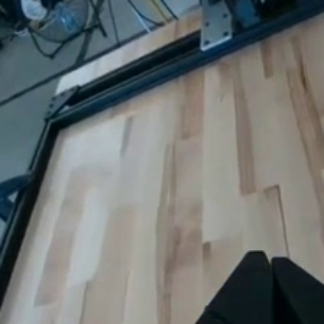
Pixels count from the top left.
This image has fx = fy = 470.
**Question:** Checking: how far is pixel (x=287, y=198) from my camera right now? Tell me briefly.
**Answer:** Its depth is about 0.443 meters.

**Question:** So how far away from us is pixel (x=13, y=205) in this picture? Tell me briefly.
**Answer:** 0.682 meters from the camera.

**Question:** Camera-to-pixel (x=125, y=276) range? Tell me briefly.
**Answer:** About 0.495 meters.

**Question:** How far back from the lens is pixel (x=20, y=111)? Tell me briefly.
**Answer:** 3.351 meters or so.

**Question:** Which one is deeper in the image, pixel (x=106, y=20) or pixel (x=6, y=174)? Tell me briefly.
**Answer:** pixel (x=106, y=20)

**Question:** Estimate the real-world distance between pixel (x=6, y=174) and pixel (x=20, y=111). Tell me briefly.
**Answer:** approx 0.637 meters

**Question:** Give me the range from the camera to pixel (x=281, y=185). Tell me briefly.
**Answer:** Depth: 0.458 meters.

